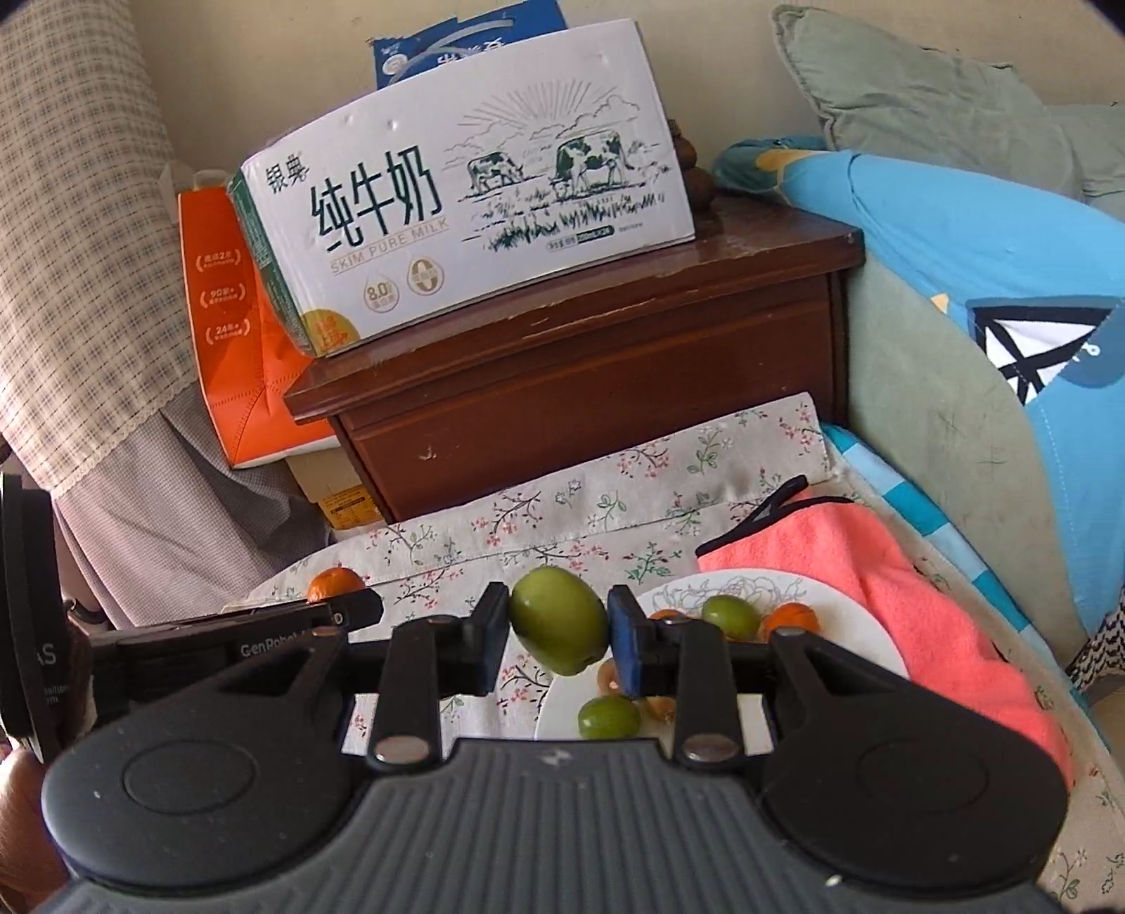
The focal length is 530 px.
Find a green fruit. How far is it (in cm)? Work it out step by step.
Location: (558, 623)
Opposite edges: (521, 578), (598, 660)
Apparent size = sqrt((598 - 521)^2 + (660 - 578)^2) = 112 px
Physical size: about 2.9 cm
Depth = focal length * physical size / apparent size = 530 * 2.9 / 112 = 13.7 cm
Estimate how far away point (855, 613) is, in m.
0.254
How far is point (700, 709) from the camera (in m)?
0.066
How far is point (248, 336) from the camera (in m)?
0.504
